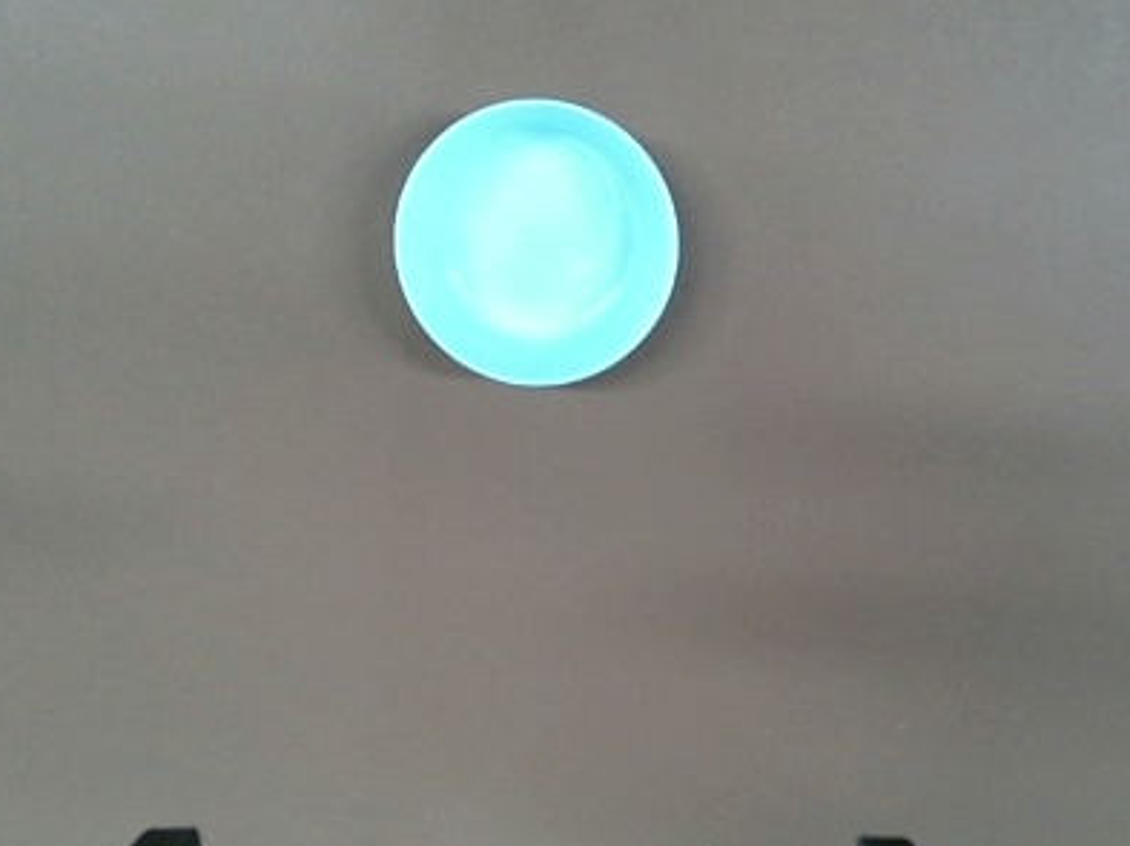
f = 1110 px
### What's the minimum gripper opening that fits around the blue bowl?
about 12.0 centimeters

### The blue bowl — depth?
about 50.8 centimeters

